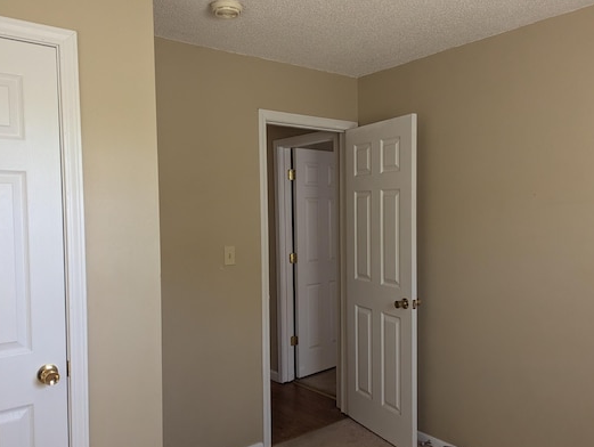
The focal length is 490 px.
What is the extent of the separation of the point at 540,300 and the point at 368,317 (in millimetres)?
1148

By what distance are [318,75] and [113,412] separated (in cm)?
246

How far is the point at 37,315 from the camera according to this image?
170 cm

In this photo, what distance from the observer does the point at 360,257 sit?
3.35 metres

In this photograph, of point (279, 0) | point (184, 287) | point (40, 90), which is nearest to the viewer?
point (40, 90)

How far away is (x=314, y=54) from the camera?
9.92 feet

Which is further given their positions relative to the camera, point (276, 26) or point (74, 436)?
point (276, 26)

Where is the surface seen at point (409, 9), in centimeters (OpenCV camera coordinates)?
(54, -102, 234)

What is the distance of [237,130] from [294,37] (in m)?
0.64

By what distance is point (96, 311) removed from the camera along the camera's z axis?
70.9 inches

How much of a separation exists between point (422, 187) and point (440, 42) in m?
0.87

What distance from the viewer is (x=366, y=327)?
332 centimetres

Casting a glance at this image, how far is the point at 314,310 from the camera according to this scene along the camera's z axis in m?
4.49

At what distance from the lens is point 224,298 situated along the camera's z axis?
9.65ft

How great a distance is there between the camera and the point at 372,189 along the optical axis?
322 centimetres

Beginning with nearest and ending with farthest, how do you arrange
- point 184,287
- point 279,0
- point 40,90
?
1. point 40,90
2. point 279,0
3. point 184,287

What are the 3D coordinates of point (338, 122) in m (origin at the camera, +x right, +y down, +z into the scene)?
(0.29, -0.72, 3.48)

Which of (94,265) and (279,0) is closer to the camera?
(94,265)

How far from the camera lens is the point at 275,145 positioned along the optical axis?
14.1ft

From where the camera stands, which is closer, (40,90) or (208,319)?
(40,90)

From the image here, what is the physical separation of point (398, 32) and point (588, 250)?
149 centimetres

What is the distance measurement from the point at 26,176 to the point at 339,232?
2345 mm

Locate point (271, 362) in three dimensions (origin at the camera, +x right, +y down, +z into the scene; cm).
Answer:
(-23, 129, 453)
